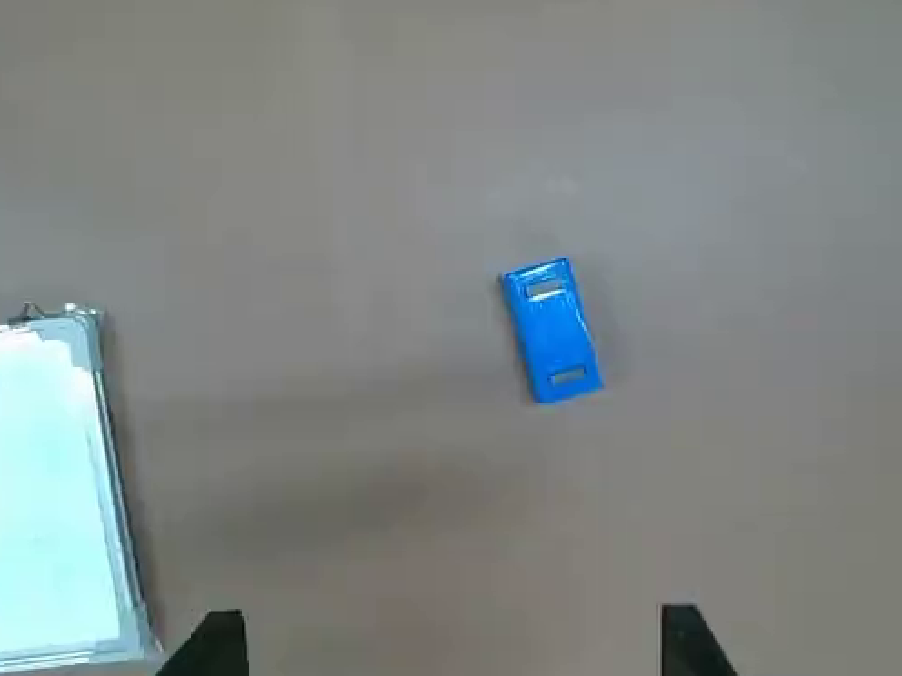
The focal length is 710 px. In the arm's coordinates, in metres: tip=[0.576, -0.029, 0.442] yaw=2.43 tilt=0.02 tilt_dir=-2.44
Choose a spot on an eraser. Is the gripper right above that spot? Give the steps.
Eraser: pixel (551, 331)
Spot straight below the gripper: (488, 381)
Gap right in the image ≈ 0.050 m
Gap up in the image ≈ 0.043 m
Image right, in the arm's axes = (cos(yaw), sin(yaw)) = (cos(2.43), sin(2.43)) = (-0.757, 0.653)
Image up, in the arm's axes = (-sin(yaw), cos(yaw)) = (-0.653, -0.757)
Move = gap right · image right + gap up · image up = 0.050 · (-0.757, 0.653) + 0.043 · (-0.653, -0.757) = (-0.066, 0.000) m
New position = tip + move = (0.576, -0.029) + (-0.066, 0.000) = (0.510, -0.029) m
Length of the move = √((-0.066)² + 0.000²) = 0.066 m
Lined up (within 0.02 m)? 0.066 ≥ 0.02, so no
